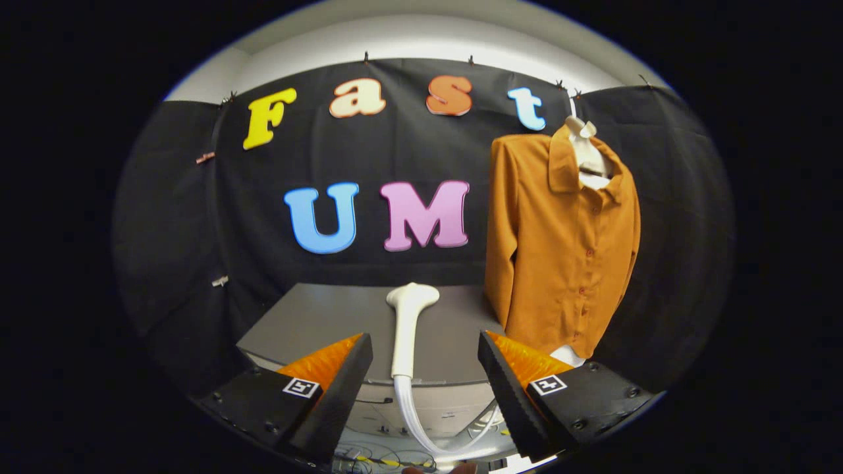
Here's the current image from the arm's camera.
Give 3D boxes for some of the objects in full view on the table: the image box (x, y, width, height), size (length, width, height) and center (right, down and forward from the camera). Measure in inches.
1. white garment steamer head: [386, 282, 53, 96], [9.1, 4.1, 2.1], [-1.6, 7.1, 14.6] in

